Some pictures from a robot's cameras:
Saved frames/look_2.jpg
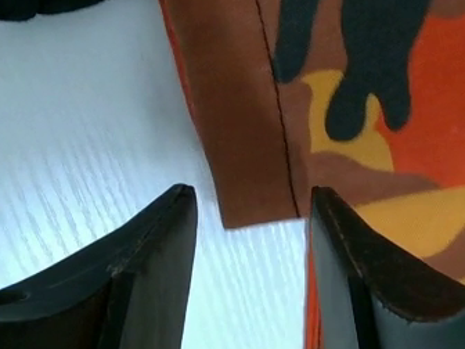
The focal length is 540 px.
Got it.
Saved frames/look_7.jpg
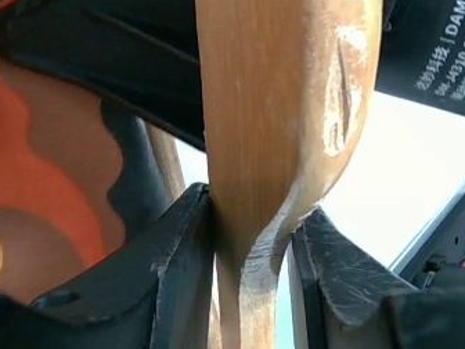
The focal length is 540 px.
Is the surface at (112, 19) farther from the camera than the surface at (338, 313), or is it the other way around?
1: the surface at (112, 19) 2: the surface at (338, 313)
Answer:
1
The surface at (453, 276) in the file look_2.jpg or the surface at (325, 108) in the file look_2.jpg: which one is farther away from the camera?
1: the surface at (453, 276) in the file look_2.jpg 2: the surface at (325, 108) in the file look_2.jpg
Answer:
1
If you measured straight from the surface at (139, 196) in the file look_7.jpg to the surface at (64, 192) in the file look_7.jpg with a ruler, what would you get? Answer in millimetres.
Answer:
26 millimeters
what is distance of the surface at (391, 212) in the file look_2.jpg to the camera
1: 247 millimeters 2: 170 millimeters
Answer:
2
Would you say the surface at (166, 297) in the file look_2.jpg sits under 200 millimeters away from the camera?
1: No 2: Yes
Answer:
2
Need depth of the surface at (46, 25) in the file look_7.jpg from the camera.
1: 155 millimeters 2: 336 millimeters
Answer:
1
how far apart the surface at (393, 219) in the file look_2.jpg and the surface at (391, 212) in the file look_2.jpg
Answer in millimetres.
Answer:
3 millimeters
